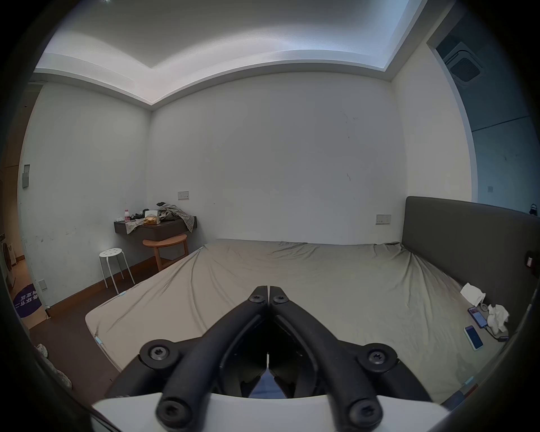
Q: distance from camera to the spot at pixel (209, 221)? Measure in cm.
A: 171.2 centimeters
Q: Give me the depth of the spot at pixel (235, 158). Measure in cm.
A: 155.2 centimeters
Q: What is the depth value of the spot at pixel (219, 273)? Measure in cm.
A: 94.6 centimeters
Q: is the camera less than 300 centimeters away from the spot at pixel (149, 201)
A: Yes
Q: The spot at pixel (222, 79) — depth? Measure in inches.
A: 54.0 inches
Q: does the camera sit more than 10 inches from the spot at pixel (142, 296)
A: Yes
